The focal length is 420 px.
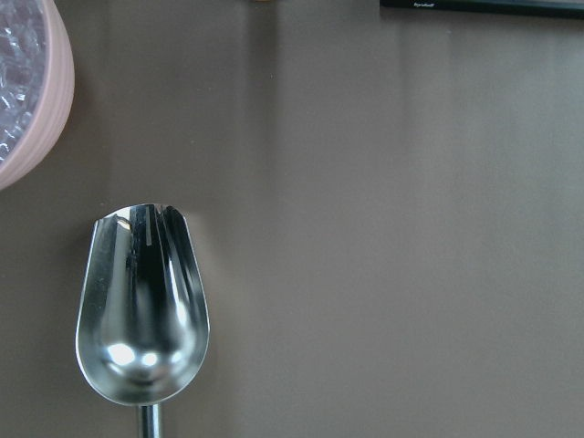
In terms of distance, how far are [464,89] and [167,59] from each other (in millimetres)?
245

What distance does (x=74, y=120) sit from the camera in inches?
13.41

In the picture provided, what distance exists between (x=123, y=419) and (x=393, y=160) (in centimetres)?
30.8

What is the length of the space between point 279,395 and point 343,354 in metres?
0.06

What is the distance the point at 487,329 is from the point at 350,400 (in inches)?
5.07

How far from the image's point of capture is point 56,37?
255mm

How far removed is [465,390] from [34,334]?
14.16 inches

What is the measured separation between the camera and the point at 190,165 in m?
0.34

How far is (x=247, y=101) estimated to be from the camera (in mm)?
344

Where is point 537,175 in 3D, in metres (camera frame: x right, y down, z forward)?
(0.204, -0.035, 0.352)

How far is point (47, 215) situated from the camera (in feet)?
1.12

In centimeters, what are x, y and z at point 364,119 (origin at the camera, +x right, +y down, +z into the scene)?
(5.9, -8.1, 34.7)

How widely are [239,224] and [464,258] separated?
0.619 ft

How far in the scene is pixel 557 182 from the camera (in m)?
0.35

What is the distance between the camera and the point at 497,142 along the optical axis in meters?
0.35

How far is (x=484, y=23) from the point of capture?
348mm

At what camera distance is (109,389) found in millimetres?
306

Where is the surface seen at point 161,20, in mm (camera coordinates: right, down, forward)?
(-106, -160, 341)
